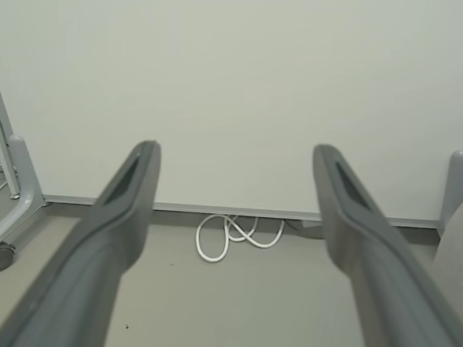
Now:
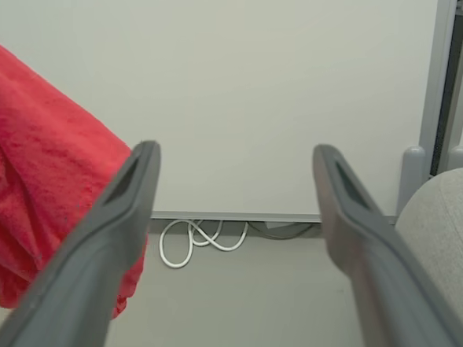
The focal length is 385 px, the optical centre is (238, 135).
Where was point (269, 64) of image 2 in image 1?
[313, 61]
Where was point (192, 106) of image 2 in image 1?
[234, 102]
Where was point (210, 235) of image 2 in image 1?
[246, 231]
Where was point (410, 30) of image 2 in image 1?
out of view
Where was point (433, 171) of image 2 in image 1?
out of view
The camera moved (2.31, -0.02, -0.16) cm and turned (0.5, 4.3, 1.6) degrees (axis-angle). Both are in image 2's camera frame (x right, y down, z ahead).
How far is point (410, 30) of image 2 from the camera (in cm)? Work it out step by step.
Same point in image 1: out of view, so can't triangulate
Estimated depth ≈ 64.3 cm
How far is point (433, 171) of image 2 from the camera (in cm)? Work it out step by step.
Same point in image 1: out of view, so can't triangulate
Estimated depth ≈ 76.8 cm
